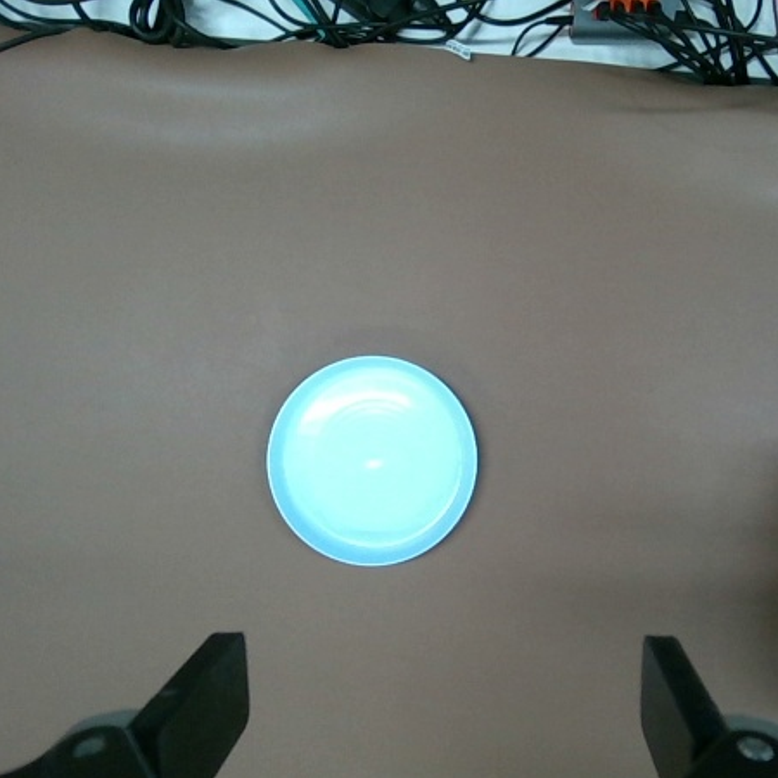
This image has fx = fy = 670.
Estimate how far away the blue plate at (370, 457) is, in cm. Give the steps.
Physical span ≈ 18.5 cm
Opposite edges: (267, 460), (476, 460)
Span in the image = 476 − 267 = 209 px
Depth = focal length × physical span ÷ span in the image = 670 × 18.5 ÷ 209 = 59.3 cm
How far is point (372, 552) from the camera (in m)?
0.60
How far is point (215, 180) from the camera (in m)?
0.61
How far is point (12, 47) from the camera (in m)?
0.62
